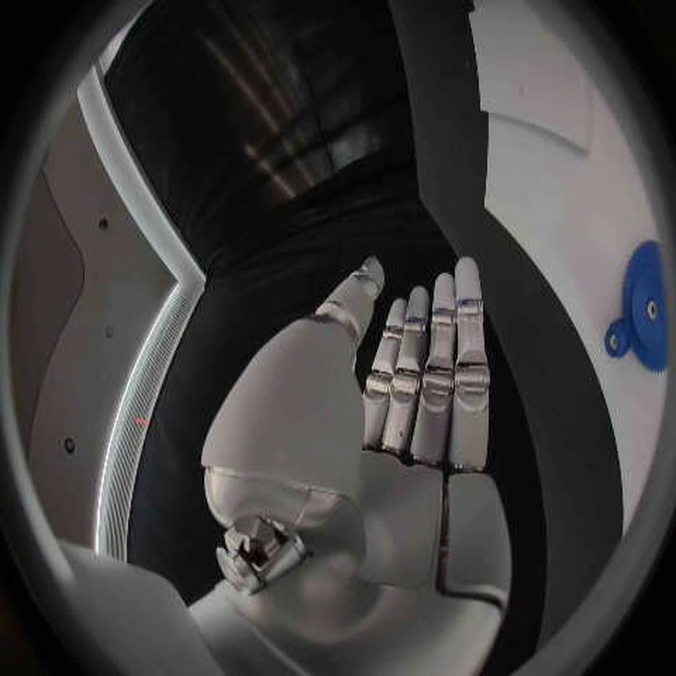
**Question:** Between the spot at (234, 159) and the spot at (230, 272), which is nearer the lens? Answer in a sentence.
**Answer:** I'd say the spot at (234, 159).

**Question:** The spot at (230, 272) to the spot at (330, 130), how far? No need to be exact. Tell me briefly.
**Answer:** About 0.99 meters, straight-line.

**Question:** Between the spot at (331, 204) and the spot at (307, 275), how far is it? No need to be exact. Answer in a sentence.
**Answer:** I'd say 0.46 meters.

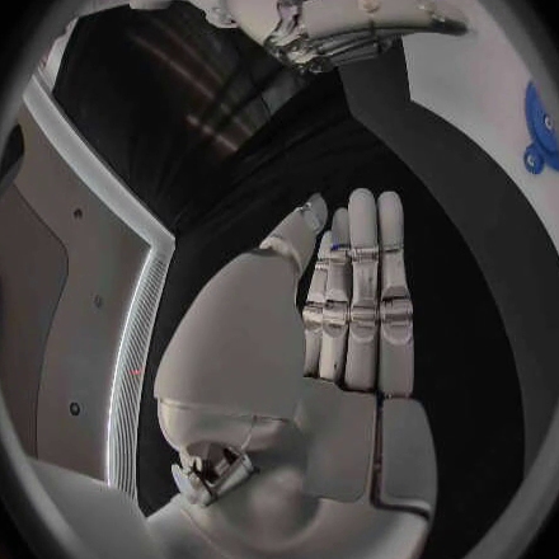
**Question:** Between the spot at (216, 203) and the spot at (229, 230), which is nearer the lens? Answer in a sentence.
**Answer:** I'd say the spot at (229, 230).

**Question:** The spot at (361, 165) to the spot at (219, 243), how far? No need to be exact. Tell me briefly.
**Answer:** About 0.86 meters, straight-line.

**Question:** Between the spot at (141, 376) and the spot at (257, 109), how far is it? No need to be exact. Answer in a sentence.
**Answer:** I'd say 1.72 meters.

